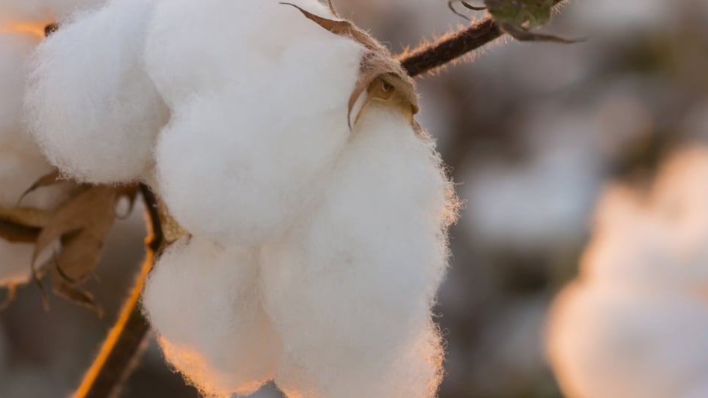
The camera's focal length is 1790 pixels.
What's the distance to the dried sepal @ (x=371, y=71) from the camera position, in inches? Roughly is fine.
11 in

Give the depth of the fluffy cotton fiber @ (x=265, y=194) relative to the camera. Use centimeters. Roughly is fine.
29 cm

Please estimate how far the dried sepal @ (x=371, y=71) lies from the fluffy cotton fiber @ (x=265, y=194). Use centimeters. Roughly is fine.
3 cm

